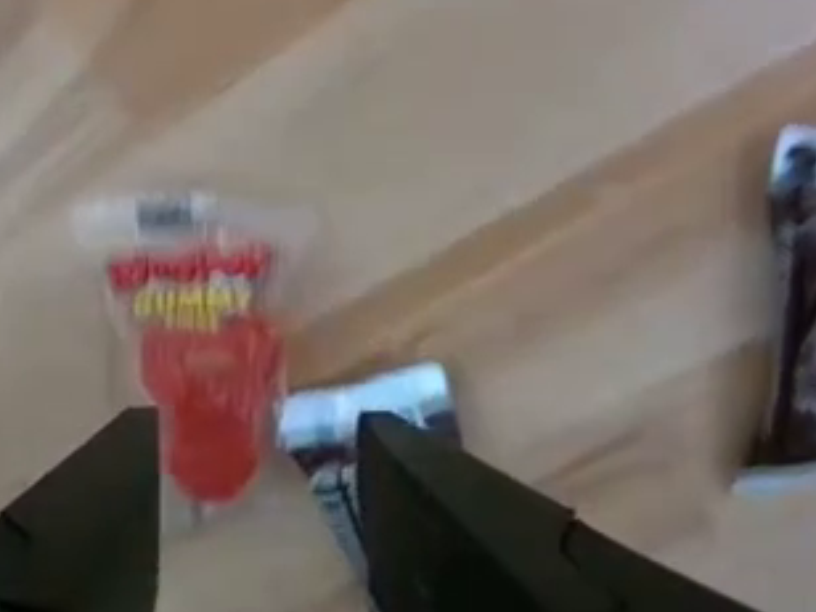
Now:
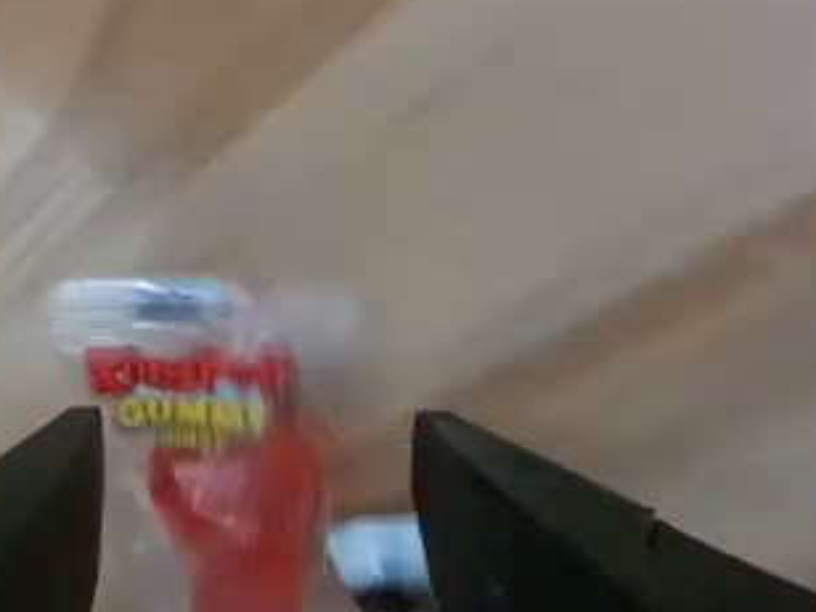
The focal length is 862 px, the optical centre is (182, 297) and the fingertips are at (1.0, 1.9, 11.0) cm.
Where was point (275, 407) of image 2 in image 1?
[253, 297]
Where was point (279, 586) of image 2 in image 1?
[240, 449]
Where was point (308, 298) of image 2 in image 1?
[282, 209]
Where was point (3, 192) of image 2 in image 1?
[42, 115]
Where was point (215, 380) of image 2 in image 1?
[210, 273]
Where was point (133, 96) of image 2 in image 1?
[158, 45]
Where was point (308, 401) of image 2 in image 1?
[277, 293]
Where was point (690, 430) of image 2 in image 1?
[544, 318]
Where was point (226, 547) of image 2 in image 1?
[201, 415]
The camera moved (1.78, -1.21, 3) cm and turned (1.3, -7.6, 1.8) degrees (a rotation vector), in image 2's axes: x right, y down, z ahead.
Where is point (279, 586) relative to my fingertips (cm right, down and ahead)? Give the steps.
In image 1: (240, 449)
Lens distortion: small
With the camera's turn undone = (240, 449) rotated by (-1.3, 7.6, -1.8) degrees = (362, 469)
Parallax in y = 469 - 586 = -117 px
Pixels from centre = 469 - 297 = 172 px
Depth = (focal length · move down - pixels from centre · move ahead) / parallax = (862 · (-1.21) - 172 · 3) / (-117) = (-1043.02 - 516) / (-117) = -1559.02 / (-117) = 13.3 cm
Right of the camera = (x - centre x) · depth / focal length = (279 - 182) · 13.3 / 862 = 1.5 cm
Down from the camera = (y - centre y) · depth / focal length = (586 - 297) · 13.3 / 862 = 4.5 cm
From the fingertips = (right, down, depth) - fingertips = (1.5, 4.5, 13.3) - (1.0, 1.9, 11.0) = (0.5, 2.6, 2.3) cm
Between the fingers? no
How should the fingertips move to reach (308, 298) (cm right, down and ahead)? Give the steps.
In image 1: (282, 209)
Lens distortion: small
With the camera's turn undone = (282, 209) rotated by (-1.3, 7.6, -1.8) degrees = (397, 222)
Parallax in x = 397 - 308 = 89 px
Pixels from centre = 397 - 182 = 215 px
Depth = (focal length · move right - pixels from centre · move ahead) / parallax = (862 · 1.78 - 215 · 3) / 89 = (1534.36 - 645) / 89 = 889.36 / 89 = 10.0 cm
Right of the camera = (x - centre x) · depth / focal length = (308 - 182) · 10.0 / 862 = 1.5 cm
Down from the camera = (y - centre y) · depth / focal length = (298 - 297) · 10.0 / 862 = 0.0 cm
From the fingertips = (right, down, depth) - fingertips = (1.5, 0.0, 10.0) - (1.0, 1.9, 11.0) = (0.5, -1.9, -1.0) cm
Between the fingers? no
